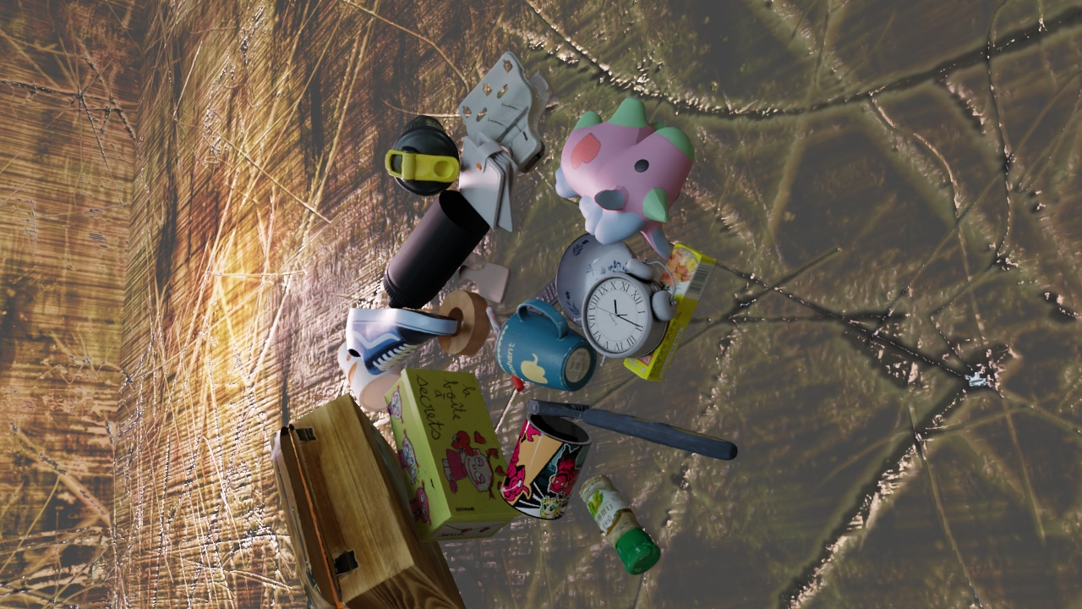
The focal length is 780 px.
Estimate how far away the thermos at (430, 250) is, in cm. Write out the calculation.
Edges: (468, 202), (390, 307)
True size across the view ≈ 19.4 cm
Size in pixels = √((468 − 390)² + (307 − 202)²) = 131 px
Depth = focal length × true size / size in pixels = 780 × 19.4 / 131 = 115.5 cm
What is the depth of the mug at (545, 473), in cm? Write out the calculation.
Edges: (564, 418), (526, 515)
True size across the view ≈ 12.4 cm
Size in pixels = √((564 − 526)² + (515 − 418)²) = 104 px
Depth = focal length × true size / size in pixels = 780 × 12.4 / 104 = 93.0 cm
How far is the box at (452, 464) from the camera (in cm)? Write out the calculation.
Edges: (424, 369), (472, 538)
True size across the view ≈ 23.3 cm
Size in pixels = √((472 − 424)² + (538 − 369)²) = 176 px
Depth = focal length × true size / size in pixels = 780 × 23.3 / 176 = 103.3 cm
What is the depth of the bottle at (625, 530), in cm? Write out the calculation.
Edges: (586, 480), (649, 569)
True size across the view ≈ 11.8 cm
Size in pixels = √((649 − 586)² + (569 − 480)²) = 109 px
Depth = focal length × true size / size in pixels = 780 × 11.8 / 109 = 84.4 cm
